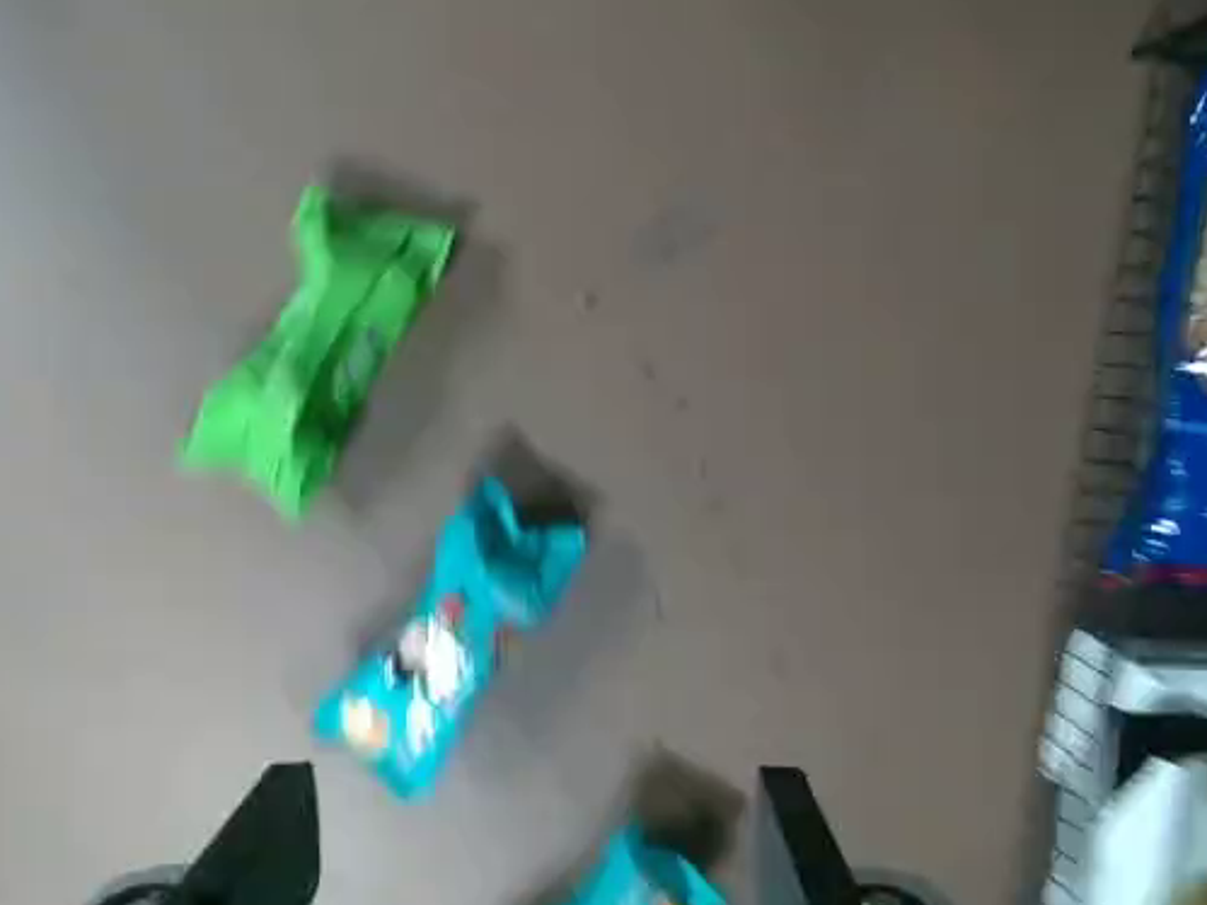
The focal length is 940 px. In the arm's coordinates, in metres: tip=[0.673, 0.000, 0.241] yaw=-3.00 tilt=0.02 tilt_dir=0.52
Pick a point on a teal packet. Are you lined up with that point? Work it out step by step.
Teal packet: at (647, 903)
Going straight down, the gripper lands at: (586, 521)
Offset right in the image ≈ 0.023 m
Offset up in the image ≈ -0.151 m
Image right, in the arm's axes = (cos(yaw), sin(yaw)) = (cos(-3.00), sin(-3.00)) = (-0.990, -0.141)
Image up, in the arm's axes = (-sin(yaw), cos(yaw)) = (0.141, -0.990)
Move = offset right × image right + offset up × image up = 0.023 × (-0.990, -0.141) + (-0.151) × (0.141, -0.990) = (-0.044, 0.146) m
Goal = tip + move = (0.673, 0.000) + (-0.044, 0.146) = (0.629, 0.146) m
Length of the move = √((-0.044)² + 0.146²) = 0.152 m
Lined up (within 0.02 m)? 0.152 ≥ 0.02, so no
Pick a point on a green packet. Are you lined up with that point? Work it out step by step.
Green packet: at (276, 422)
Going straight down, the gripper lands at: (586, 521)
Offset right in the image ≈ -0.116 m
Offset up in the image ≈ 0.046 m
Image right, in the arm's axes = (cos(yaw), sin(yaw)) = (cos(-3.00), sin(-3.00)) = (-0.990, -0.141)
Image up, in the arm's axes = (-sin(yaw), cos(yaw)) = (0.141, -0.990)
Move = offset right × image right + offset up × image up = -0.116 × (-0.990, -0.141) + 0.046 × (0.141, -0.990) = (0.121, -0.029) m
Goal = tip + move = (0.673, 0.000) + (0.121, -0.029) = (0.794, -0.029) m
Length of the move = √(0.121² + (-0.029)²) = 0.124 m
Lined up (within 0.02 m)? 0.124 ≥ 0.02, so no
